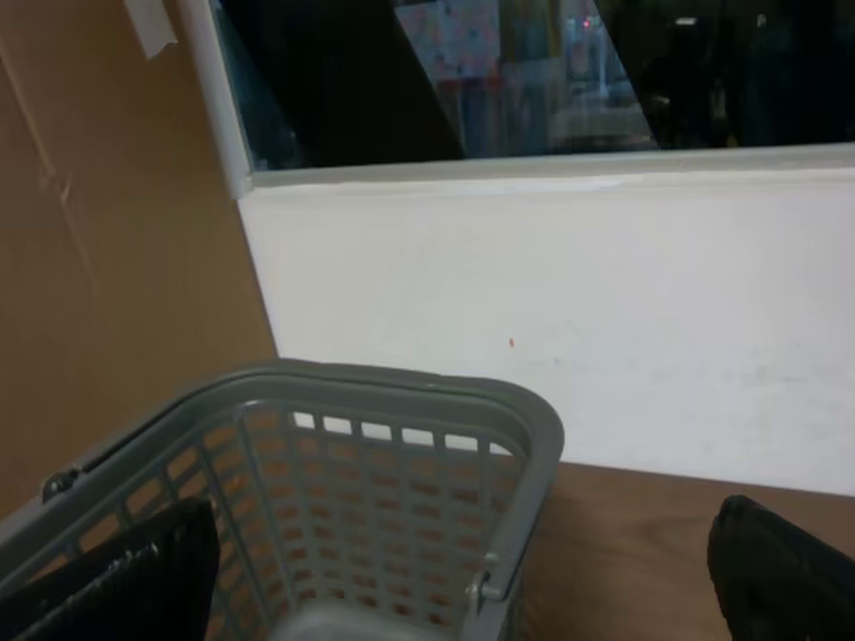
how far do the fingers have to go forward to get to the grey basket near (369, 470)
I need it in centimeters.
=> Close to 27.7 centimetres.
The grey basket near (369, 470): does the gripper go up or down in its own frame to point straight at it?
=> Move the gripper down.
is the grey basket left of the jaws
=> yes
